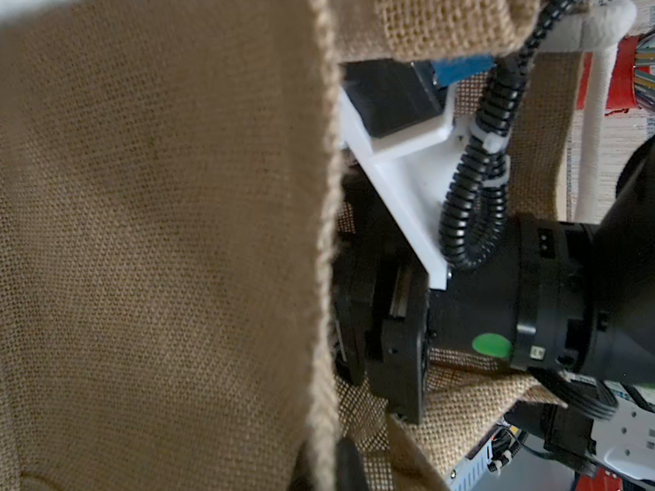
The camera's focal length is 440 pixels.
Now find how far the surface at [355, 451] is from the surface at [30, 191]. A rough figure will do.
My estimate is 13 centimeters.
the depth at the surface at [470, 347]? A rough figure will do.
Roughly 17 centimeters.
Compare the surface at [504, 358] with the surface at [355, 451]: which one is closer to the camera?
It looks like the surface at [355, 451] is nearer.
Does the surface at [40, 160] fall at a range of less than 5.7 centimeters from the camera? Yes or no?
no
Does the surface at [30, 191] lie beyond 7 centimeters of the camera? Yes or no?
yes
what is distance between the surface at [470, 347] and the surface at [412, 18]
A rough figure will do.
I'd say 13 centimeters.
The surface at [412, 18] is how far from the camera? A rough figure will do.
6 centimeters.
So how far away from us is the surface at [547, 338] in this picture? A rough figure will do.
I'd say 16 centimeters.
